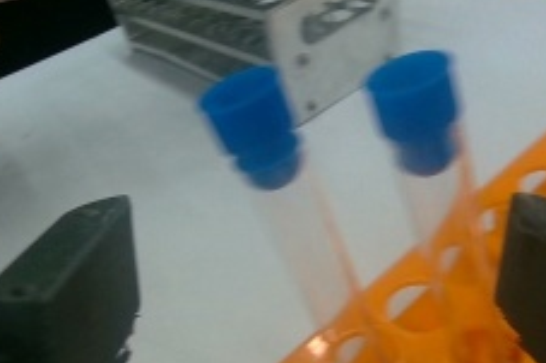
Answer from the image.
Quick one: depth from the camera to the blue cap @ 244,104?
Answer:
0.090 meters.
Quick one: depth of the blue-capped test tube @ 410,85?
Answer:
0.091 meters.
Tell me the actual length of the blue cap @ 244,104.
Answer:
0.023 meters.
